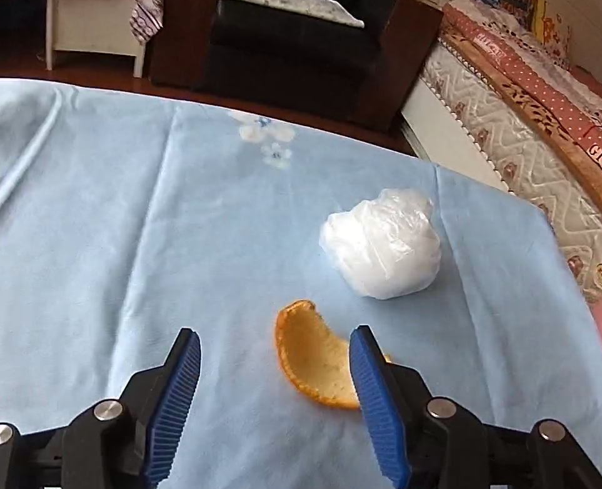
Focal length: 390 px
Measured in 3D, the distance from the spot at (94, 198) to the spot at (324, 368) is 0.154 m.
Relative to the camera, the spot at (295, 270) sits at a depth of 0.211 m.
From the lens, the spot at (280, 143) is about 0.268 m away.
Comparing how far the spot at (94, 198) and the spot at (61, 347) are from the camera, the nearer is the spot at (61, 347).
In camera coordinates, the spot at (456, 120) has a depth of 1.102 m.
